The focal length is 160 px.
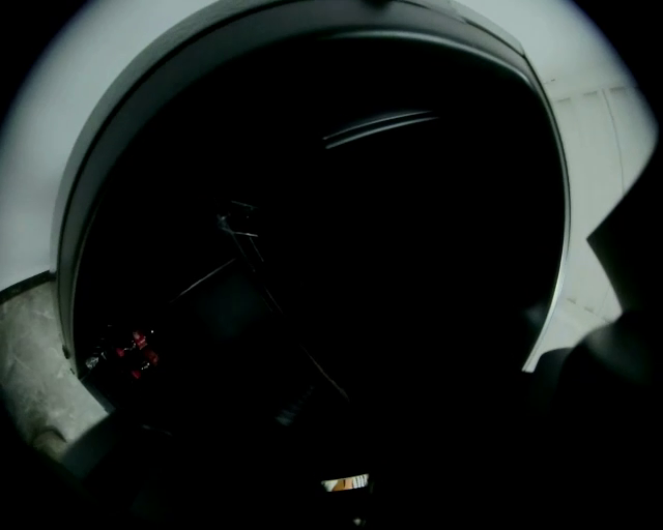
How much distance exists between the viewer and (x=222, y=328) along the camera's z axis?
349 mm

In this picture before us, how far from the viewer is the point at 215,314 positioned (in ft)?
1.12
